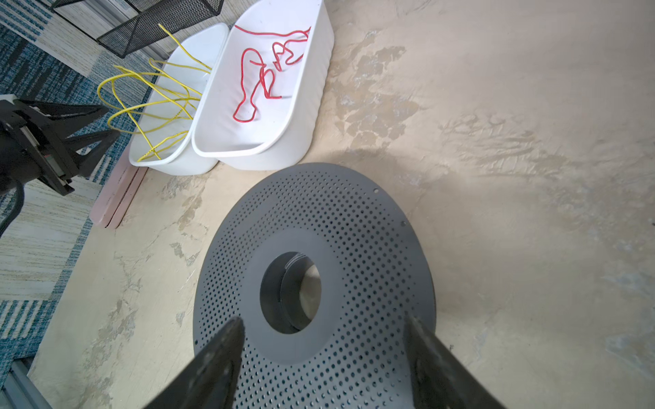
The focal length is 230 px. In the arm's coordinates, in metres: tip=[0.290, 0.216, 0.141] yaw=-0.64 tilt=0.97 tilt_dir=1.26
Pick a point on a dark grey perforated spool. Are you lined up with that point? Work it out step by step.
Dark grey perforated spool: at (317, 210)
Where the gripper would land if it went straight down: (362, 326)
Error right in the picture: about -0.030 m
Error up in the picture: about 0.077 m
Picture right, in the arm's axes = (cos(yaw), sin(yaw)) = (cos(-0.64), sin(-0.64)) = (0.802, -0.597)
Picture up, in the arm's axes = (-sin(yaw), cos(yaw)) = (0.597, 0.802)
Move = error right * picture right + error up * picture up = -0.030 * (0.802, -0.597) + 0.077 * (0.597, 0.802) = (0.022, 0.080) m
New position = tip + move = (0.290, 0.216) + (0.022, 0.080) = (0.312, 0.296) m
Length of the move = sqrt(0.022^2 + 0.080^2) = 0.083 m
Lined up (within 0.02 m)? 0.083 >= 0.02, so no
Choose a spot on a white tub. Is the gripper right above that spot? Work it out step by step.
White tub: at (267, 144)
Where the gripper would land if it went straight down: (362, 326)
Error right in the picture: about -0.086 m
Error up in the picture: about 0.156 m
Picture right, in the arm's axes = (cos(yaw), sin(yaw)) = (cos(-0.64), sin(-0.64)) = (0.802, -0.597)
Picture up, in the arm's axes = (-sin(yaw), cos(yaw)) = (0.597, 0.802)
Move = error right * picture right + error up * picture up = -0.086 * (0.802, -0.597) + 0.156 * (0.597, 0.802) = (0.024, 0.176) m
New position = tip + move = (0.290, 0.216) + (0.024, 0.176) = (0.314, 0.392) m
Length of the move = sqrt(0.024^2 + 0.176^2) = 0.178 m
Lined up (within 0.02 m)? 0.178 >= 0.02, so no
